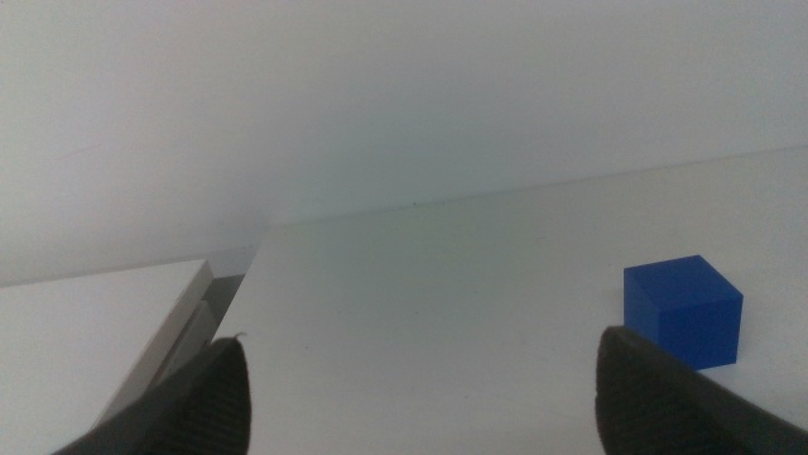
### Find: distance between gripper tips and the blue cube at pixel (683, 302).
about 268 millimetres

